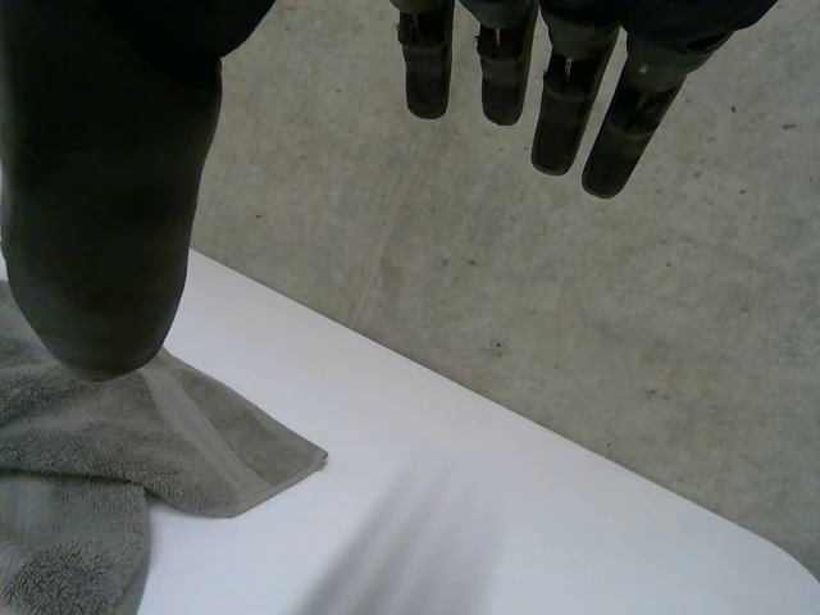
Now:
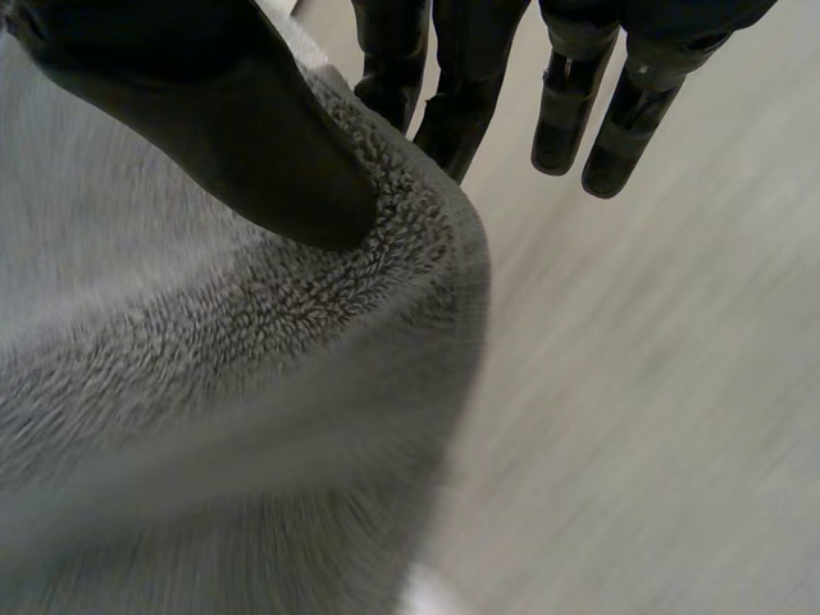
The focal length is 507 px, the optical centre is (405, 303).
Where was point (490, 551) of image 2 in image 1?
[473, 322]
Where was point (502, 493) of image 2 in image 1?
[476, 273]
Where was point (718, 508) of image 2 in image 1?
[648, 234]
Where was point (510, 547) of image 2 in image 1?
[490, 314]
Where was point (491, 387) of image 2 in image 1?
[449, 185]
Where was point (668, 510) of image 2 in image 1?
[610, 247]
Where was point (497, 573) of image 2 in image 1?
[483, 337]
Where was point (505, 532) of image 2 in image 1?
[483, 303]
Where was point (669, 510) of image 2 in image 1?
[611, 247]
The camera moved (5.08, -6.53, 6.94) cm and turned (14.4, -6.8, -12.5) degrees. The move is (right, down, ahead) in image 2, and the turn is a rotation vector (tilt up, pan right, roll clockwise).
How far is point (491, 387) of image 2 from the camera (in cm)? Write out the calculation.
In image 1: (449, 185)
Lens distortion: small
Corrected for the turn = (449, 185) rotated by (-14.4, 6.8, 12.5) degrees = (519, 331)
Parallax in y = 331 - 387 = -56 px
Pixels from centre = 331 - 303 = 28 px
Depth = (focal length * move down - pixels from centre * move ahead) / parallax = (507 * (-6.53) - 28 * 6.94) / (-56) = (-3310.71 - 194.32) / (-56) = -3505.03 / (-56) = 62.6 cm
